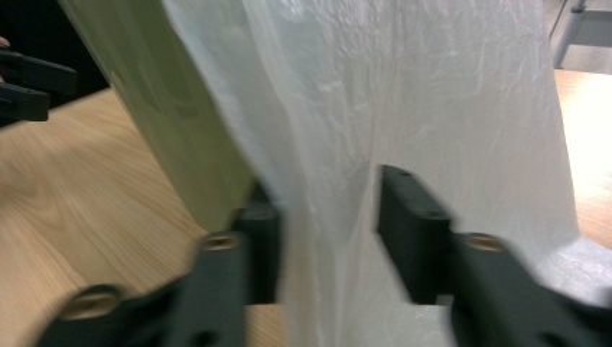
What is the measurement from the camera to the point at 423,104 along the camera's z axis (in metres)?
0.14

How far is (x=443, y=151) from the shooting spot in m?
0.15

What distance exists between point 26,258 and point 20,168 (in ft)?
0.55

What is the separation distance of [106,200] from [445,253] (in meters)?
0.30

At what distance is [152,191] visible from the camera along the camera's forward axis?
0.938 ft

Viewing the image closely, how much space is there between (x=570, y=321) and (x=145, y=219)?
0.27 metres

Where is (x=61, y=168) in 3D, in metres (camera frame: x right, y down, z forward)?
(-0.264, -0.005, 0.338)

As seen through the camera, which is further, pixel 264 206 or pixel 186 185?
pixel 186 185

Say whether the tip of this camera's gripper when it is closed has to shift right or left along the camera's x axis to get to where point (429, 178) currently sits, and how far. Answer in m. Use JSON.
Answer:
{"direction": "right", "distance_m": 0.050}

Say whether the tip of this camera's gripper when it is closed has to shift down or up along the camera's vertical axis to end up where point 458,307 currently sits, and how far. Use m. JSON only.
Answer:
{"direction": "down", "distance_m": 0.022}

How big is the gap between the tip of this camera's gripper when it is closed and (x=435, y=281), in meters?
0.05

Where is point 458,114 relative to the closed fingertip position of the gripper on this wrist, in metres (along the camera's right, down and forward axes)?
(0.066, -0.035, 0.041)

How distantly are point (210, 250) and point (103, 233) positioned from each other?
9.18 inches

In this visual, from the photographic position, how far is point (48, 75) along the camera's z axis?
0.29 m

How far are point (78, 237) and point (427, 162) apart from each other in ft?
0.87

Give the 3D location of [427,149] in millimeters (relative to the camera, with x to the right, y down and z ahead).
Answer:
(57, -11, 145)

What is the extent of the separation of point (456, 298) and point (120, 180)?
0.32m

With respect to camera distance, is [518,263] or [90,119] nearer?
[518,263]

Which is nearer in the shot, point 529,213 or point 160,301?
point 160,301

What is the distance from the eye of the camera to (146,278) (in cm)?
20.9

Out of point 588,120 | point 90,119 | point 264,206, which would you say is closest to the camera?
point 264,206

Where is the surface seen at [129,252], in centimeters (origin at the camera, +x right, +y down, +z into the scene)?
(-12.9, 5.8, 23.0)

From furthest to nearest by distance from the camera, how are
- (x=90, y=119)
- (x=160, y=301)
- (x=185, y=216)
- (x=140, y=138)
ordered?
(x=90, y=119)
(x=140, y=138)
(x=185, y=216)
(x=160, y=301)

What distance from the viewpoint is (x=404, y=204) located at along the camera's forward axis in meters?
0.08

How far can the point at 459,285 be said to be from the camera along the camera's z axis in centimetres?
6.6

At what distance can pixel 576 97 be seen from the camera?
33.6cm

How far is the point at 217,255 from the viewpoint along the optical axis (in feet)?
0.21
